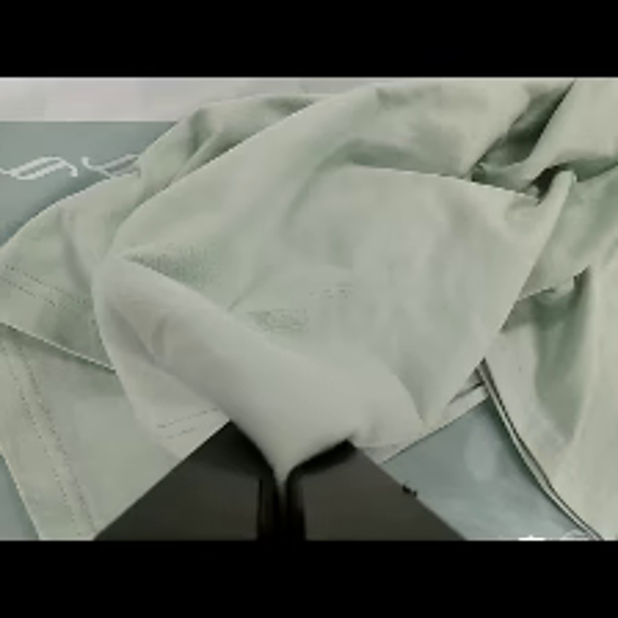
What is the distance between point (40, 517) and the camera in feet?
0.891

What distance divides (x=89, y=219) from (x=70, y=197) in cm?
1.2

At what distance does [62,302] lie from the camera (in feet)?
0.886

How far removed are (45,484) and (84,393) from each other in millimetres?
40

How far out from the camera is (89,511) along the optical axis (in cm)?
27.8

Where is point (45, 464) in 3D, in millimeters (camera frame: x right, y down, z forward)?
(-100, 60, 273)

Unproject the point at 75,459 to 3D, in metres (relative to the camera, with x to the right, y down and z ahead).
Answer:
(-0.089, 0.059, 0.277)

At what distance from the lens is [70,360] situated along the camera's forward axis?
276mm

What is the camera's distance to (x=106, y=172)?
0.285 m

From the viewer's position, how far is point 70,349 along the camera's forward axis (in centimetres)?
27.2

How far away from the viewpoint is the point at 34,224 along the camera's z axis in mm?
266

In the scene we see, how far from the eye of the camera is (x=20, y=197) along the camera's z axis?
27.0 centimetres

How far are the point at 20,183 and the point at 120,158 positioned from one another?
4.2 cm

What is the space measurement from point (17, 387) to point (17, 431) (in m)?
0.018

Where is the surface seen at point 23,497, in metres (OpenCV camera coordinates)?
(-0.107, 0.073, 0.269)

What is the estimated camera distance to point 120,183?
28.0cm

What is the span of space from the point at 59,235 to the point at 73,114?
0.174ft

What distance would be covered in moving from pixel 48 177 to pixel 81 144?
0.020m
